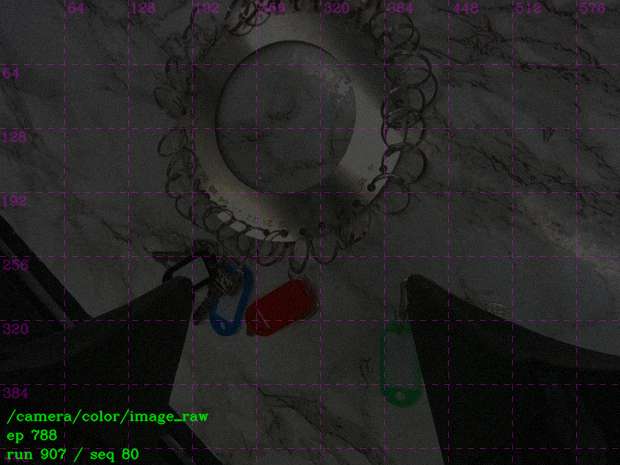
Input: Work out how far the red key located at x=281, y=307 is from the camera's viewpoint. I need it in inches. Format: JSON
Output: {"answer_in": 8.8}
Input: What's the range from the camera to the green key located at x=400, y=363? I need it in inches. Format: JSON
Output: {"answer_in": 8.1}
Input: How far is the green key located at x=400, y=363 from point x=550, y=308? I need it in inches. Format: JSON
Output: {"answer_in": 3.1}
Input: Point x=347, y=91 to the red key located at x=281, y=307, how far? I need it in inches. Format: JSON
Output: {"answer_in": 5.0}
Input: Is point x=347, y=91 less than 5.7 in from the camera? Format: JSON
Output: {"answer": false}
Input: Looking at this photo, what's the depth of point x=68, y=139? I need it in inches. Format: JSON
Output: {"answer_in": 10.9}
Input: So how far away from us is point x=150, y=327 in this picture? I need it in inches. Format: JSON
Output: {"answer_in": 4.4}
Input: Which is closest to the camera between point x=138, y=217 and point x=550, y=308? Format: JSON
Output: {"answer": "point x=550, y=308"}
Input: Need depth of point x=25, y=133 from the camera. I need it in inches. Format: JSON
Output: {"answer_in": 11.5}
